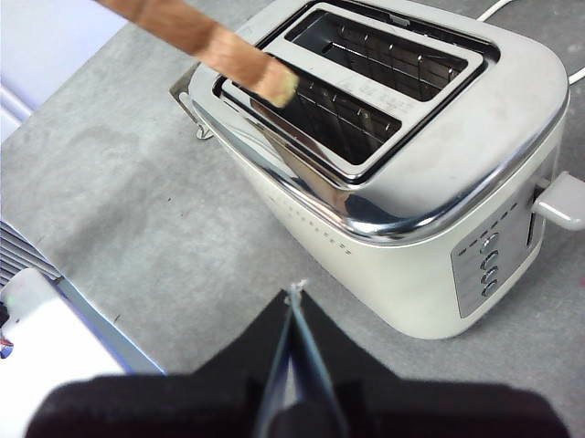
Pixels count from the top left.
**What is the projected distance from the fingertips to the button at <561, 200> along the approach direction? Tell me briefly.**
About 3.7 in along the axis.

**Shift the hand to face the button at <561, 200>: how much over and up or down? Answer in a sentence.**
That's 5.5 in right and 0.0 in up.

